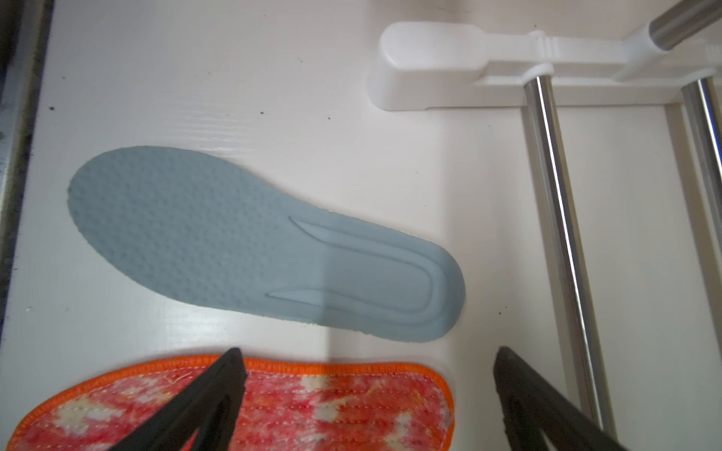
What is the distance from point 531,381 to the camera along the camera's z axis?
0.079 metres

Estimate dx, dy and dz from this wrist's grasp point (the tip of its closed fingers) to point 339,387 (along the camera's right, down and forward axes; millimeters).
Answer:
(-18, 47, 64)

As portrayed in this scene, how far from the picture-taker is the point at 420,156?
192 mm

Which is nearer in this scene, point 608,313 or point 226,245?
point 226,245

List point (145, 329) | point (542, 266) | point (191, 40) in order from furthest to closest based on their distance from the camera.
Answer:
point (542, 266), point (191, 40), point (145, 329)

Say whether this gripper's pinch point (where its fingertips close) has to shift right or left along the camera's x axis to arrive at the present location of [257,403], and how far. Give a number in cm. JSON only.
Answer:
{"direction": "left", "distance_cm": 6.6}

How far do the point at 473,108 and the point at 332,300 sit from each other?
6.97 inches

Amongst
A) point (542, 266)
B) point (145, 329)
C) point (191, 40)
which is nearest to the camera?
point (145, 329)

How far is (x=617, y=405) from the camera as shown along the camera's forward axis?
201 mm

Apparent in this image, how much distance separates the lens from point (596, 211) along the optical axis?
0.217 m

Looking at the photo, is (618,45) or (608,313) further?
(608,313)

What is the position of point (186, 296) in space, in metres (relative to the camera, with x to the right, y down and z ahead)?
(-0.110, 0.043, 0.154)

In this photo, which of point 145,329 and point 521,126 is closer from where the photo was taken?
point 145,329

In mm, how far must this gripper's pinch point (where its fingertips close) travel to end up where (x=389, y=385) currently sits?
84

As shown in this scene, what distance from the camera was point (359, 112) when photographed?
187 mm

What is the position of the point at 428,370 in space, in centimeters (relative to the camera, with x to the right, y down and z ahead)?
(4.2, 9.5, 17.2)

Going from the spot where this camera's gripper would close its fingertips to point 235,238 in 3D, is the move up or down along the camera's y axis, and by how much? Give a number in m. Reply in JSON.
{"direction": "up", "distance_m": 0.040}

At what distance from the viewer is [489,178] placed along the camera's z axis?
0.659ft

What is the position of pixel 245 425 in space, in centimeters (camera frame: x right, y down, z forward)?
(-7.1, 11.2, 14.8)

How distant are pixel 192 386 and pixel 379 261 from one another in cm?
12.1

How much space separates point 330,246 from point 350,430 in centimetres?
10.6

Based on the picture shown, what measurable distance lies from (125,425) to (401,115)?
0.802ft

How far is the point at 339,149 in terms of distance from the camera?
0.181 m

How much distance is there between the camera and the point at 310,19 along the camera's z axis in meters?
0.188

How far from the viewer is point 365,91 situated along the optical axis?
0.623ft

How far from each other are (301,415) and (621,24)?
0.416m

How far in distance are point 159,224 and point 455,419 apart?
23.0 cm
